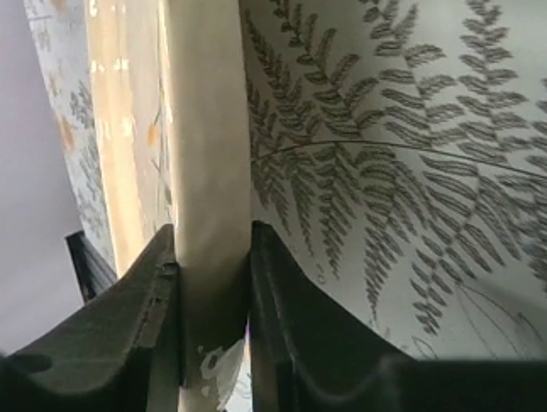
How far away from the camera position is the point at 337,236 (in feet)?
0.640

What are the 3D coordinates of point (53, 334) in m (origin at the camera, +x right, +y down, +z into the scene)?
(-0.029, 0.017, 0.086)

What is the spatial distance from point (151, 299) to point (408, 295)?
91 mm

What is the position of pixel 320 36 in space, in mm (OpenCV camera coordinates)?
(12, -43, 167)

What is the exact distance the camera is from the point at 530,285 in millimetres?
136

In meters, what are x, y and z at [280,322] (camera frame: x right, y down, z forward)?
(0.001, 0.016, 0.092)

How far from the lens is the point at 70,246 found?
24.25 inches

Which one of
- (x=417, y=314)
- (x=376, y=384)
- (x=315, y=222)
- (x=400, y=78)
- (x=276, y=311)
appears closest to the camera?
(x=376, y=384)

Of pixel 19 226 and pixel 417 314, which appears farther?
pixel 19 226

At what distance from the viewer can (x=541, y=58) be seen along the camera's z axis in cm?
11.4

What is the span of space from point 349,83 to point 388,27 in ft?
0.072

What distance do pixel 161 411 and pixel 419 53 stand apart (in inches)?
3.58

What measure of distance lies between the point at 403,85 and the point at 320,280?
0.084 m

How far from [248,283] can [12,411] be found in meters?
0.087

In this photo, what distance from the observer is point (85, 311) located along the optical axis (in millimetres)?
95

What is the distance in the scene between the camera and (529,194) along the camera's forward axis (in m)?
0.128

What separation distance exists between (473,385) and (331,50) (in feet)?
0.457

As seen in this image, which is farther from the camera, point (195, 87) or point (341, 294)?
point (341, 294)

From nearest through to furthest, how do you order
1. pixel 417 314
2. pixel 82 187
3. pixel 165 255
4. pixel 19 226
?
pixel 165 255, pixel 417 314, pixel 82 187, pixel 19 226

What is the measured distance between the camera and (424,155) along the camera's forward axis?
0.149 m

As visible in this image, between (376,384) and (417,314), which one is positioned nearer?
(376,384)

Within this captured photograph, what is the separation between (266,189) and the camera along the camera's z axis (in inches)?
8.87

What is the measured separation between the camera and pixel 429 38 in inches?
5.32
